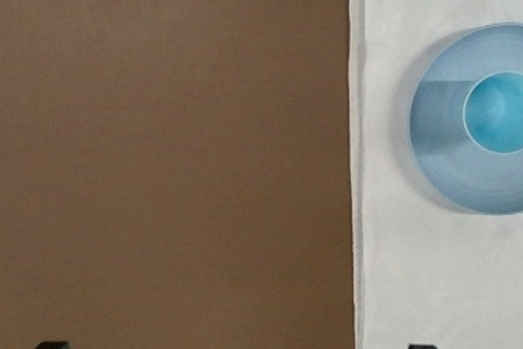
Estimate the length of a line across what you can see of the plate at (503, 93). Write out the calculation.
True span ~ 20.0 cm
Endpoints: (503, 24), (503, 214)
Span in the image = 214 - 24 = 190 px
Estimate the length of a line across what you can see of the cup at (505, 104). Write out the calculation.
True span ~ 8.3 cm
Endpoints: (505, 72), (505, 152)
Span in the image = 152 - 72 = 80 px
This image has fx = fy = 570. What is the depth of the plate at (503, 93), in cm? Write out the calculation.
Distance from the camera = focal length * true span / span in the image = 570 * 20.0 / 190 = 60.0 cm
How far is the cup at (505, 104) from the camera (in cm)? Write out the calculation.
Distance from the camera = focal length * true span / span in the image = 570 * 8.3 / 80 = 59.1 cm
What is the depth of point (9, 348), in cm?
65.8
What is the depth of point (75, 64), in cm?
60.6
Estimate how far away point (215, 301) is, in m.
0.646
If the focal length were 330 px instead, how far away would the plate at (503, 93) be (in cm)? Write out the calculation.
Distance from the camera = focal length * true span / span in the image = 330 * 20.0 / 190 = 34.7 cm
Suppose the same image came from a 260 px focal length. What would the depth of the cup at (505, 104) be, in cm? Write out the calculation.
Distance from the camera = focal length * true span / span in the image = 260 * 8.3 / 80 = 27.0 cm
